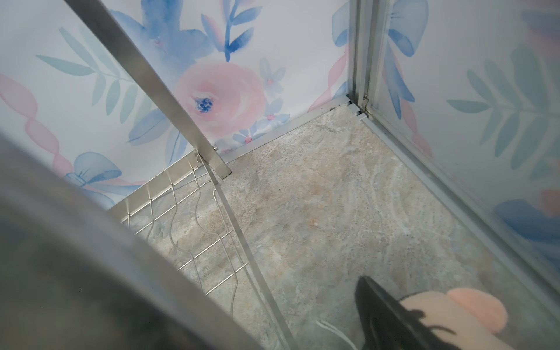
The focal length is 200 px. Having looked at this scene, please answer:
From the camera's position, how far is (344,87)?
0.35 metres

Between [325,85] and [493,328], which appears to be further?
[325,85]

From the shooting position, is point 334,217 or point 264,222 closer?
point 334,217

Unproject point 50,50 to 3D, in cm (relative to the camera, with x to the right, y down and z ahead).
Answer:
(-23.7, -13.1, 21.7)

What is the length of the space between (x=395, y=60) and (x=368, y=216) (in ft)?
0.68

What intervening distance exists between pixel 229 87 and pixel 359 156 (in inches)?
8.42

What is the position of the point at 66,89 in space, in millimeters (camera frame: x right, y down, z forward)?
(-247, -101, 245)

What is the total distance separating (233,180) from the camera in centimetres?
32.1

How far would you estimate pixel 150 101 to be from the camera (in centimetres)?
28.3

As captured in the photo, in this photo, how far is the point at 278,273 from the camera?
22.8 centimetres

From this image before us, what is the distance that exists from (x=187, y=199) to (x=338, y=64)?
1.061 feet

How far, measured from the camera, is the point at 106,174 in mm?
342

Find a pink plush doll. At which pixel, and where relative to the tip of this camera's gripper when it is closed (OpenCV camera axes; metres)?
(473, 308), offset (0.131, 0.027, 0.027)

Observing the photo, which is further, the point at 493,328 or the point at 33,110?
the point at 33,110

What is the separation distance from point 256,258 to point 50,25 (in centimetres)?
32.7

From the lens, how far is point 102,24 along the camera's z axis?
158mm

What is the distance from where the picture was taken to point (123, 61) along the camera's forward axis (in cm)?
17.6

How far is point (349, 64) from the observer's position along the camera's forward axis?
31.6 centimetres
